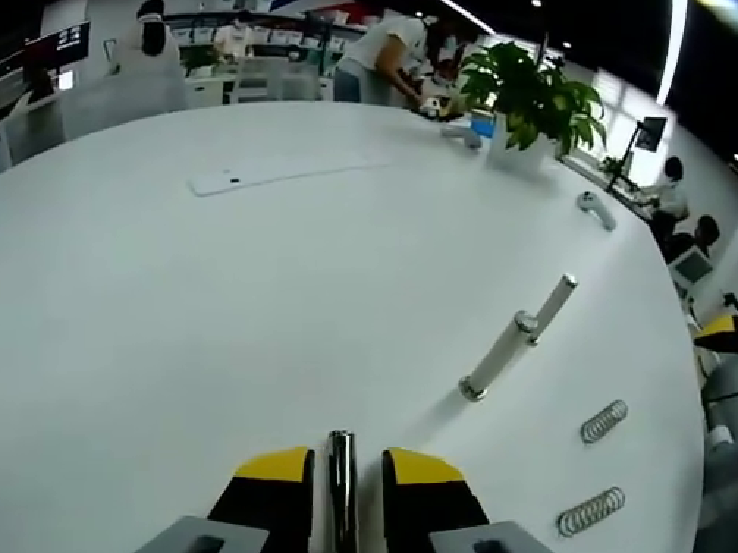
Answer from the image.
What's the z-distance of the spot at pixel (464,418) from the camera? Reply in plain English.
The camera is 14.7 centimeters from the spot at pixel (464,418).

What's the z-distance of the spot at pixel (395,373) from the camera? Reply in plain English.
The camera is 16.2 centimeters from the spot at pixel (395,373).

What's the z-distance of the spot at pixel (134,531) from the camera? Reply in plain English.
The camera is 6.4 centimeters from the spot at pixel (134,531).

